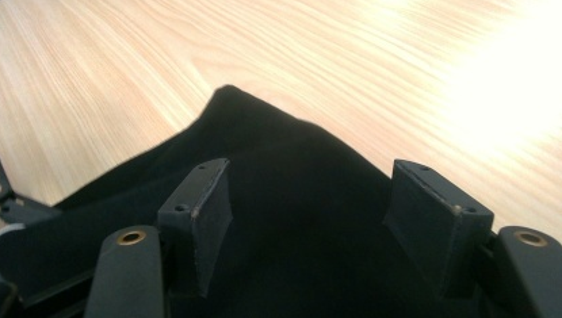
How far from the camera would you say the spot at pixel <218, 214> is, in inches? 3.5 in
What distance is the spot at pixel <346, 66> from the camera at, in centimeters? 23.6 cm
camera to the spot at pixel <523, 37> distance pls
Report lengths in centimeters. 23.9 cm
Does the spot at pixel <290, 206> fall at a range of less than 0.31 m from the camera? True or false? True
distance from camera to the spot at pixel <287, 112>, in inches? 8.4 in
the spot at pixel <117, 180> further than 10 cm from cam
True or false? True
